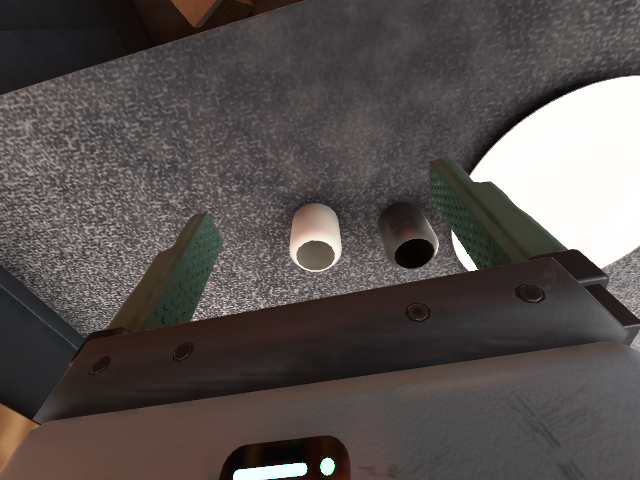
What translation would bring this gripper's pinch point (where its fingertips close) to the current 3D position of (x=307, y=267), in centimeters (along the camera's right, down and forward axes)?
(-1.3, 4.8, 18.0)

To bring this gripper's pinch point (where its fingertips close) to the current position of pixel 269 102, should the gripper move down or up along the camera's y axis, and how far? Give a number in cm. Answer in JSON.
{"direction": "up", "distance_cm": 11.4}

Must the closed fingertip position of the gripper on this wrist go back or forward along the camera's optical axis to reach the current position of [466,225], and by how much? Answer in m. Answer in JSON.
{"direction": "back", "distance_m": 0.044}

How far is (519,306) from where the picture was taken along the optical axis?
5.4cm

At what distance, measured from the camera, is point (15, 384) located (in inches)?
15.47

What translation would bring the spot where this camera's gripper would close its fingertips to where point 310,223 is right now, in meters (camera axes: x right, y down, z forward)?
(-0.009, 0.001, 0.159)

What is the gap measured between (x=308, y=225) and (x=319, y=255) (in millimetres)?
56

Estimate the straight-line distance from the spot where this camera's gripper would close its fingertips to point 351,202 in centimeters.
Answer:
20.5

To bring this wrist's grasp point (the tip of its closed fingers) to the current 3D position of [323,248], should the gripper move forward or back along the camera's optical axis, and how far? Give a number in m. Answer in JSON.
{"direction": "forward", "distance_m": 0.208}

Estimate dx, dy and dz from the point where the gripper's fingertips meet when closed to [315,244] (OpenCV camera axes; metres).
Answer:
(-0.004, 0.023, 0.218)

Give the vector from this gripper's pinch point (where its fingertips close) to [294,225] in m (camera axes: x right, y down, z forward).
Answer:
(-0.027, 0.002, 0.177)

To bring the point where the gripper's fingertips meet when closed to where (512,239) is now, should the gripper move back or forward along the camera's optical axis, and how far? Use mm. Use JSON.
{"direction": "back", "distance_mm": 67}

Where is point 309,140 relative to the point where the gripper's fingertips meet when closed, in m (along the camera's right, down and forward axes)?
(-0.010, -0.085, 0.156)

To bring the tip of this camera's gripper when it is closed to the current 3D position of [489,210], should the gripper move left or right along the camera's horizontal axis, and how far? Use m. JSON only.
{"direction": "right", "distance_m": 0.057}

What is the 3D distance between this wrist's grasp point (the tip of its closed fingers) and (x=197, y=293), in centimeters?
7.0

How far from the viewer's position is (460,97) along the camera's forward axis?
28.6 cm

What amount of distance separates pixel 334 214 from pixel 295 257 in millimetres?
73

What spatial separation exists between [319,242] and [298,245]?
0.074m

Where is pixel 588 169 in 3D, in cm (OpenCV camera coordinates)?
(29.3, -7.7, 32.6)

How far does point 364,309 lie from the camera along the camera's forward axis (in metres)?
0.062
